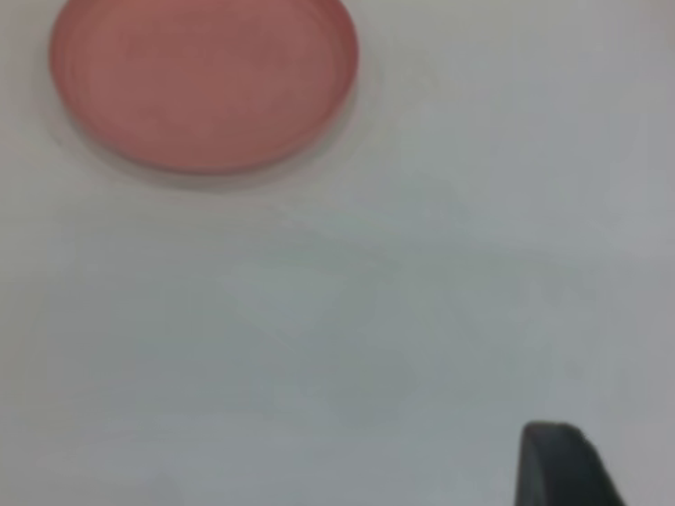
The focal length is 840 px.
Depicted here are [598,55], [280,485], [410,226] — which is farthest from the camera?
[598,55]

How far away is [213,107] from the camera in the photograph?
1.803 feet

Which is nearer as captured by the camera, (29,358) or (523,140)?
(29,358)

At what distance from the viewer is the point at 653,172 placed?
55.6 cm

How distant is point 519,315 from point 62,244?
0.883 feet

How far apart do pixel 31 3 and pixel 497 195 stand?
0.349m

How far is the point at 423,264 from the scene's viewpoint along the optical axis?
19.81 inches

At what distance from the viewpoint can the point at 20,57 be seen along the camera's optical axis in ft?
1.852

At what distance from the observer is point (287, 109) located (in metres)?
0.553

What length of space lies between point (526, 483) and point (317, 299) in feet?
1.199

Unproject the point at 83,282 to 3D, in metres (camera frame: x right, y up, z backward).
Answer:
(-0.145, -0.017, -0.478)

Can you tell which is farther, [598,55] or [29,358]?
[598,55]

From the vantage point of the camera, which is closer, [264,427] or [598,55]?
[264,427]

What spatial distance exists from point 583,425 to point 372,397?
0.372 ft

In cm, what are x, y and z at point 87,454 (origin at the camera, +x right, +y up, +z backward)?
(-12.8, -10.3, -42.5)

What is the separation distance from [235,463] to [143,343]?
8.6cm

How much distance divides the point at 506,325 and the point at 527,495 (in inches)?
14.71

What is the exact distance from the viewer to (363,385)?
1.504 ft

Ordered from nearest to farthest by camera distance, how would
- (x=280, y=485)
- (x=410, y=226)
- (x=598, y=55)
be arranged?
(x=280, y=485) < (x=410, y=226) < (x=598, y=55)

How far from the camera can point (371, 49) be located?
59.5 centimetres

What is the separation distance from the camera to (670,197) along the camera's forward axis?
1.789 feet

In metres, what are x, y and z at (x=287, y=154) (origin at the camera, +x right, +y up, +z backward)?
(-0.032, 0.063, -0.532)

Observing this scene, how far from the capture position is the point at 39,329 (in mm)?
460
